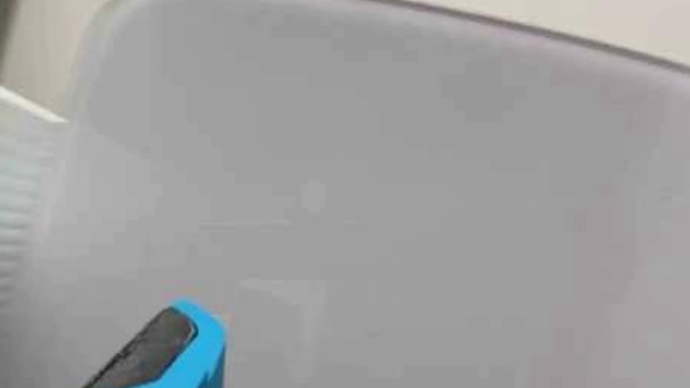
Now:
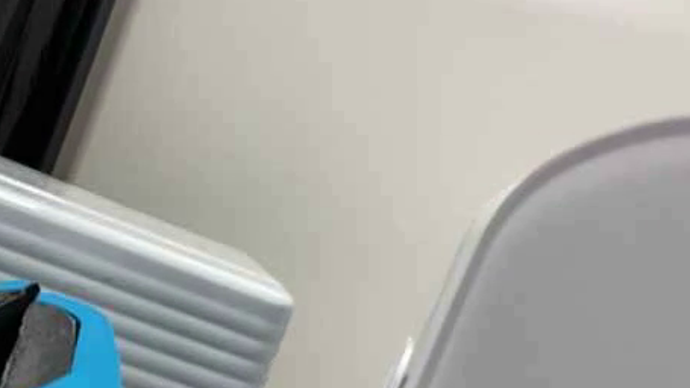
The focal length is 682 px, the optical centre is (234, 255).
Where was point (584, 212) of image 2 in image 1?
[141, 21]
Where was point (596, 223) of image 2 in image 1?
[147, 26]
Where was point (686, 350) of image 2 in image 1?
[188, 86]
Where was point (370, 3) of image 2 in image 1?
out of view
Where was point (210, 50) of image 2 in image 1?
[90, 1]
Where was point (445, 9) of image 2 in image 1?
out of view
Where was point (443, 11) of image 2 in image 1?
out of view
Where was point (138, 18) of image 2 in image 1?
out of view
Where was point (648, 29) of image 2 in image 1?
out of view
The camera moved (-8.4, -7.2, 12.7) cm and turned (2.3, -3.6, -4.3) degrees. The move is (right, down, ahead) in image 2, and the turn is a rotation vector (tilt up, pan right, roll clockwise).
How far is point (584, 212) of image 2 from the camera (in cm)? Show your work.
In image 1: (141, 21)
Lens distortion: small
Corrected for the turn = (141, 21) rotated by (-2.3, 3.6, 4.3) degrees = (202, 48)
Parallax in x = 202 − 584 = -382 px
Pixels from centre = 202 − 234 = -32 px
Depth = (focal length × move right − pixels from centre × move ahead) ÷ parallax = (682 × (-8.4) − (-32) × 12.7) ÷ (-382) = (-5728.8 − (-406.4)) ÷ (-382) = -5322.4 ÷ (-382) = 13.9 cm
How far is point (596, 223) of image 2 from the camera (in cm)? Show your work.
In image 1: (147, 26)
Lens distortion: small
Corrected for the turn = (147, 26) rotated by (-2.3, 3.6, 4.3) degrees = (207, 53)
Parallax in x = 207 − 596 = -389 px
Pixels from centre = 207 − 234 = -27 px
Depth = (focal length × move right − pixels from centre × move ahead) ÷ parallax = (682 × (-8.4) − (-27) × 12.7) ÷ (-389) = (-5728.8 − (-342.9)) ÷ (-389) = -5385.9 ÷ (-389) = 13.8 cm
